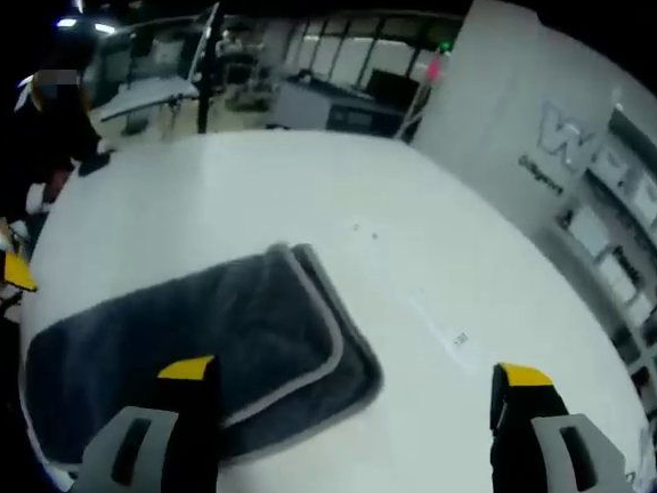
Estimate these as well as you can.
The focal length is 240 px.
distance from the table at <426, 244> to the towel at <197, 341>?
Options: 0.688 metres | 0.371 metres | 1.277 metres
0.371 metres
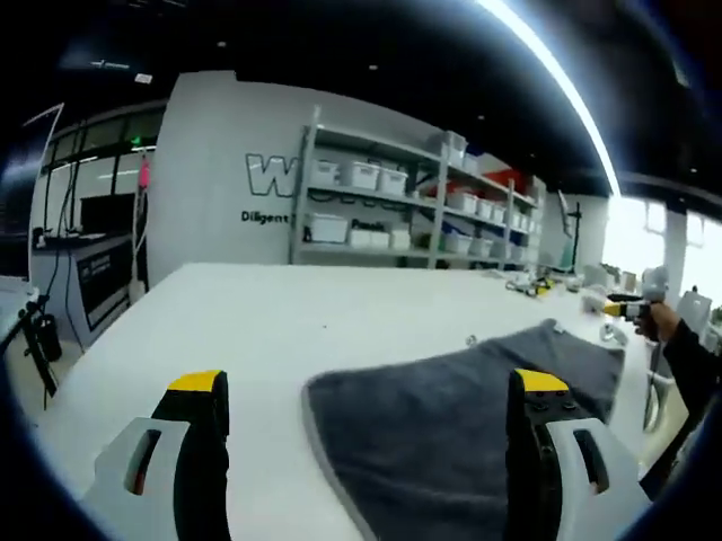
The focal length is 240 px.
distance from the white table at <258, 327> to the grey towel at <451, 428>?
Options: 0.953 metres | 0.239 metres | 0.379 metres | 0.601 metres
0.379 metres
